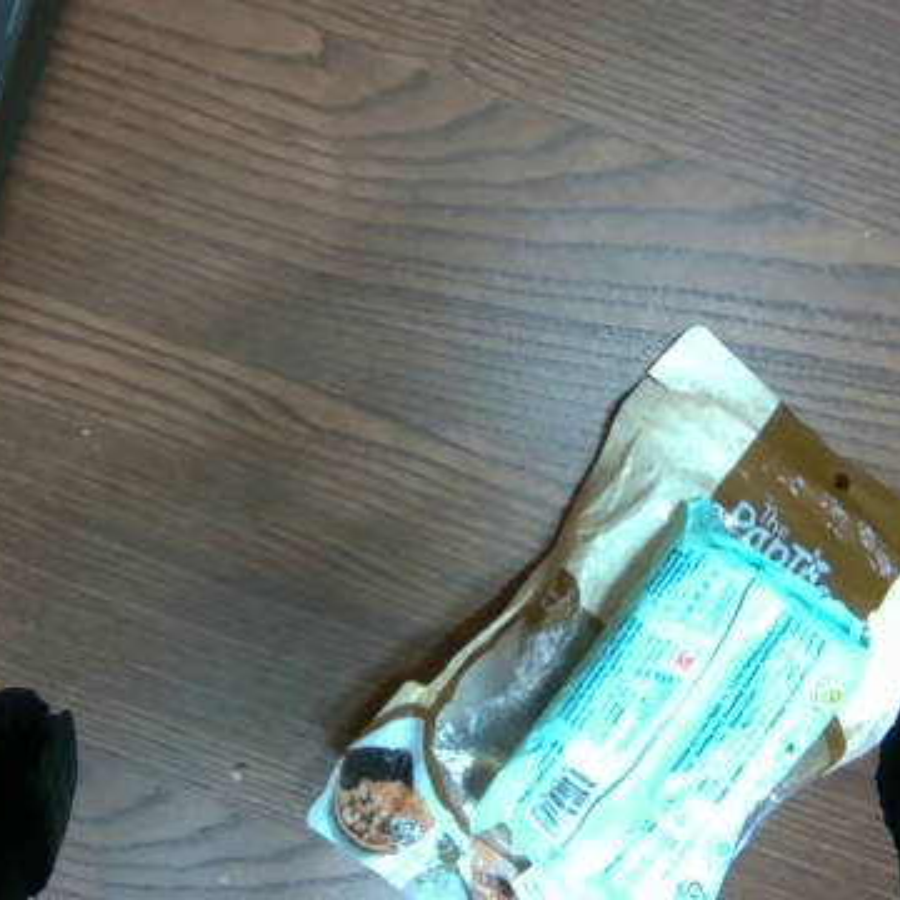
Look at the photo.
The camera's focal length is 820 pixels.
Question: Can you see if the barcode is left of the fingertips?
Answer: no

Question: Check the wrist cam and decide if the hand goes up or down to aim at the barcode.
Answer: down

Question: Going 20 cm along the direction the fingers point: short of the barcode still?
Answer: no

